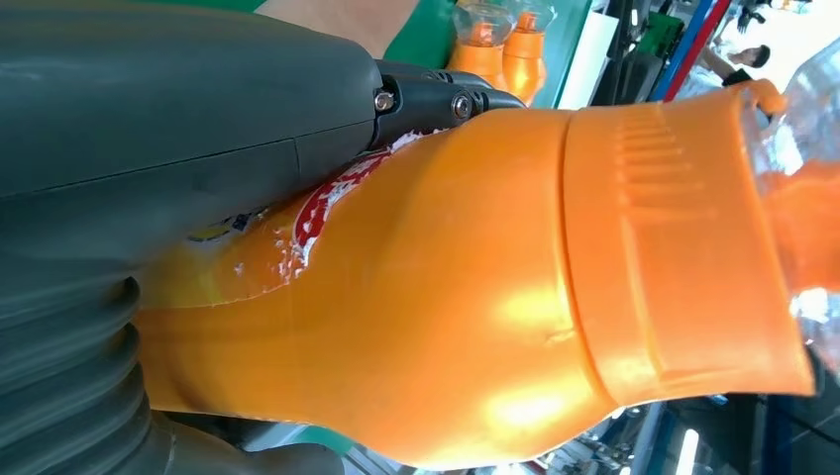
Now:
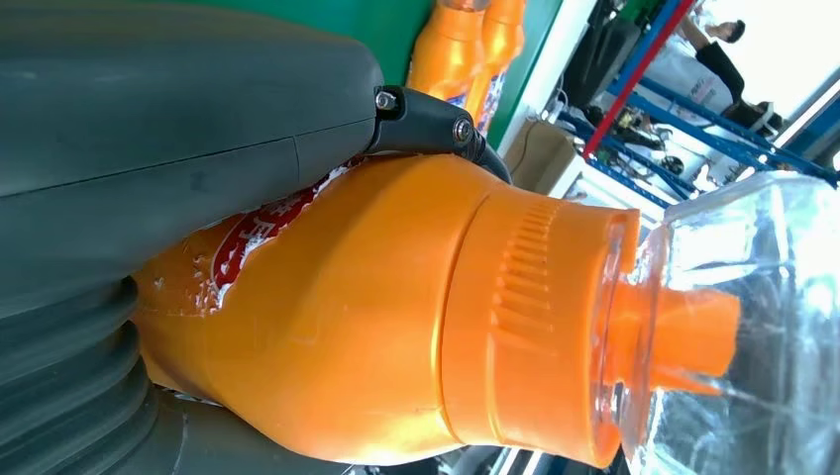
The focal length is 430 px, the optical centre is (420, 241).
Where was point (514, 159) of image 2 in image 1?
hidden
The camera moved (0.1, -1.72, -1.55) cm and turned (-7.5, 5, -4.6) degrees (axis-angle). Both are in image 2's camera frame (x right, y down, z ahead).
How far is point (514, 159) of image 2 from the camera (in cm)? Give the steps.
In image 1: hidden, so can't triangulate
Estimated depth ~ 113.4 cm
